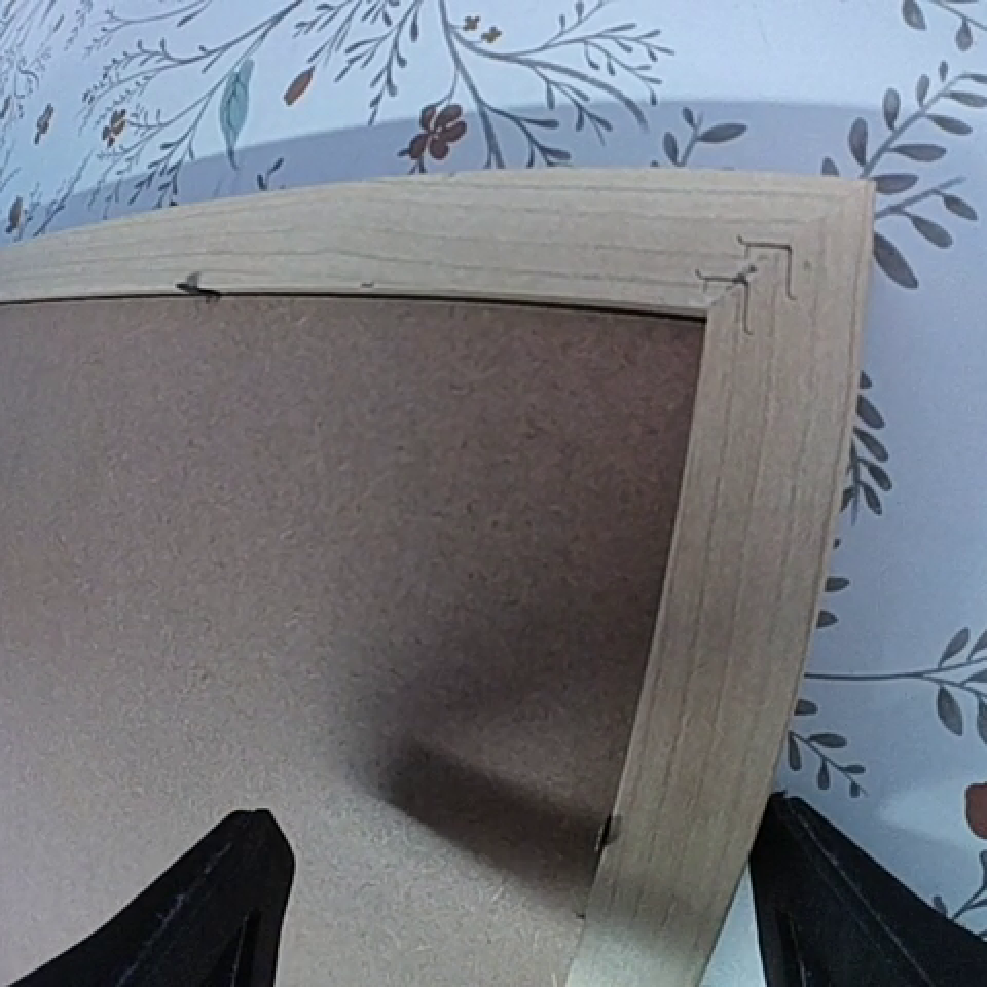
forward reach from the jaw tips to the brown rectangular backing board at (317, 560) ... 0.041 m
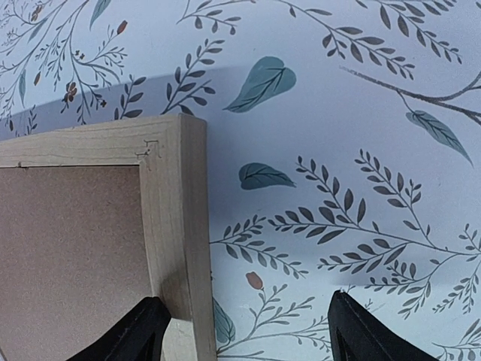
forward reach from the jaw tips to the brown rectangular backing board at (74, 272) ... 0.027 m
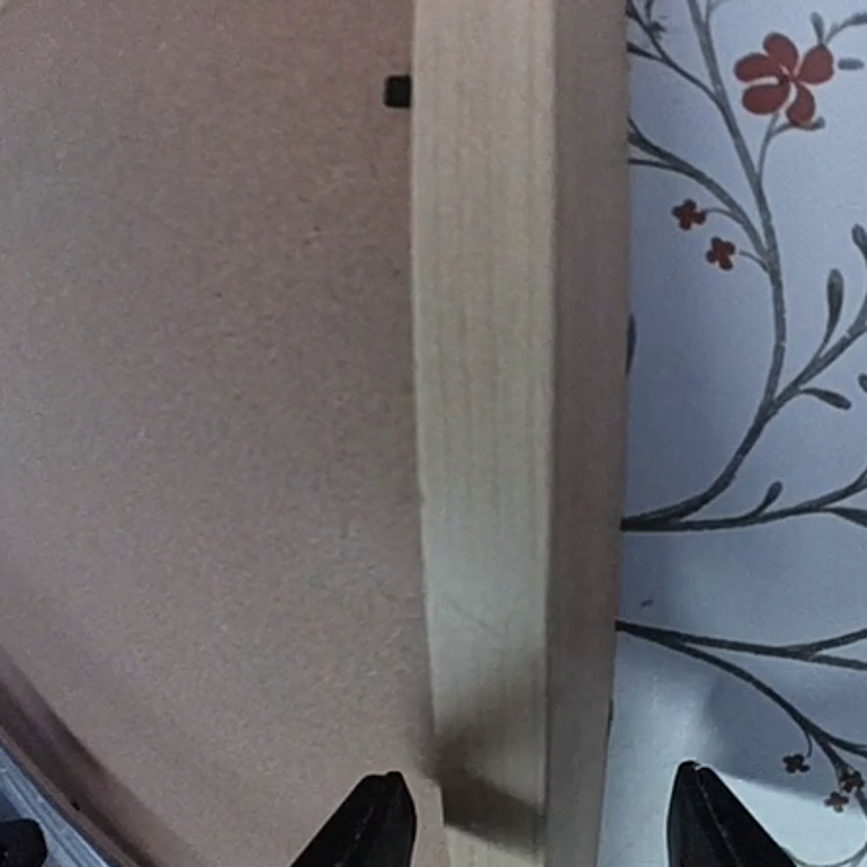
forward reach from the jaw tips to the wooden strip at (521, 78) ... 0.015 m
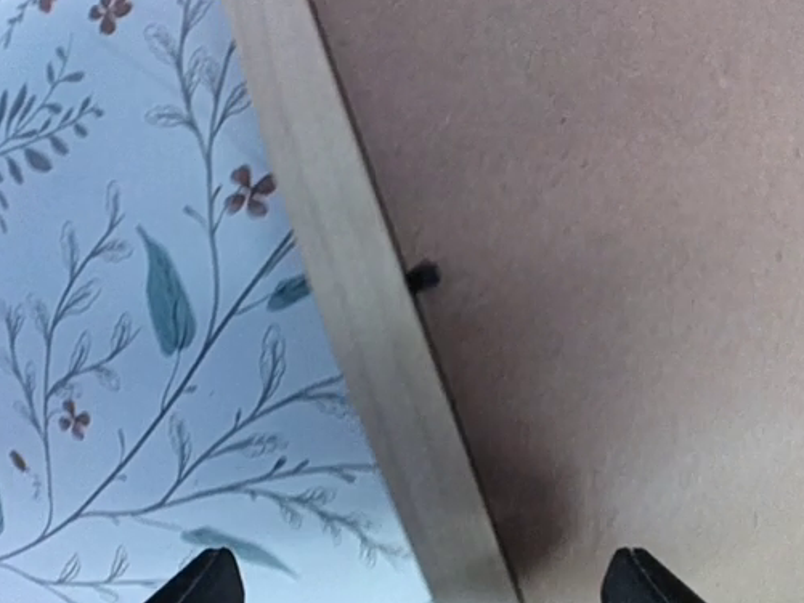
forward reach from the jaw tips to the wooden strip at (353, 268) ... 0.037 m
